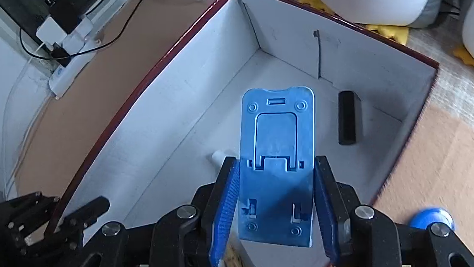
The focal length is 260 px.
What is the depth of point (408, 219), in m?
0.193
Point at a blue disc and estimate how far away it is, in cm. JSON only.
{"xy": [431, 217], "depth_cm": 17.7}
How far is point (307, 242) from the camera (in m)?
0.106
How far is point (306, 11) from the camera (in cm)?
19.2
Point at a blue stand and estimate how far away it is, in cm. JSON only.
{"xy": [276, 166], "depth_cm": 11.5}
